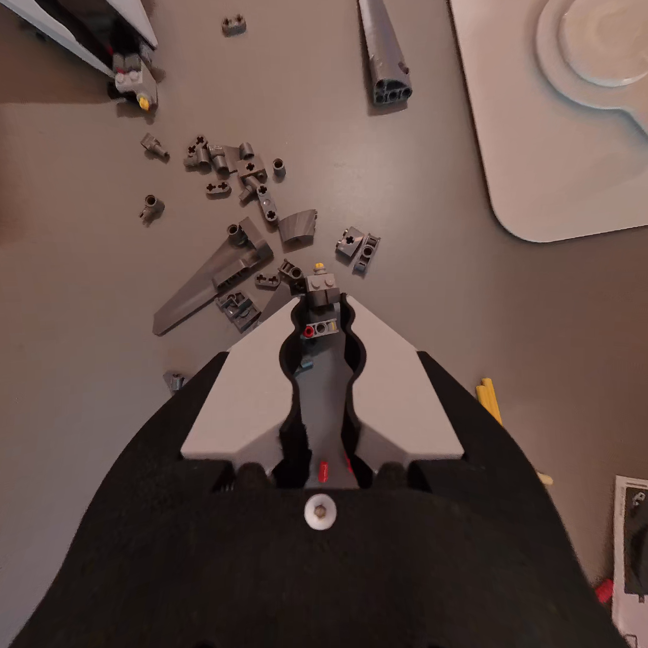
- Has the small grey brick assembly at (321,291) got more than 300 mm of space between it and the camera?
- No.
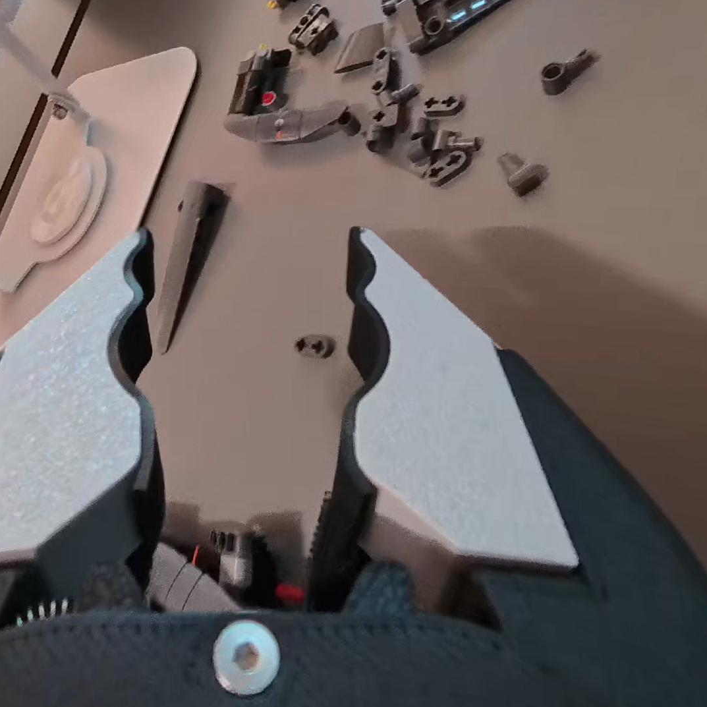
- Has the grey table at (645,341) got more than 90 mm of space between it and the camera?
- Yes.
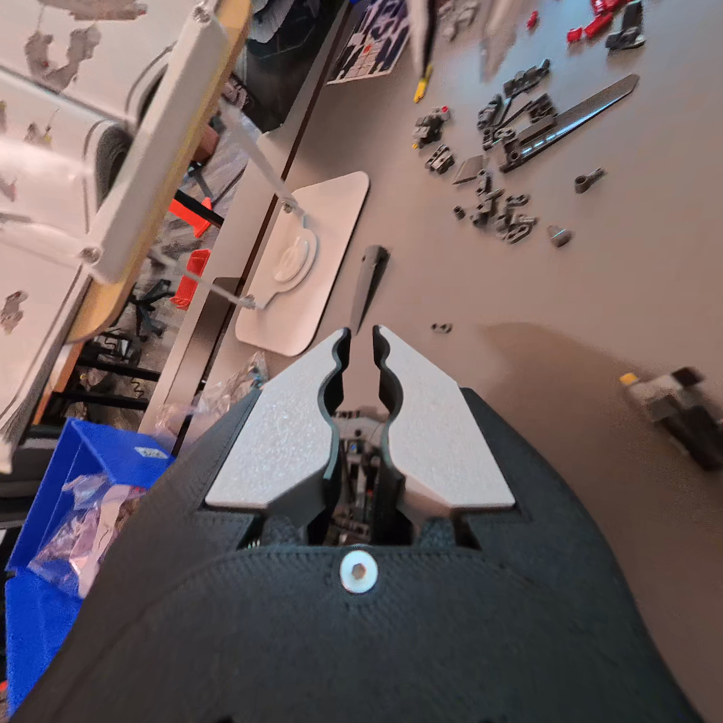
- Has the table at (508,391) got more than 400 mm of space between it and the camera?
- No.
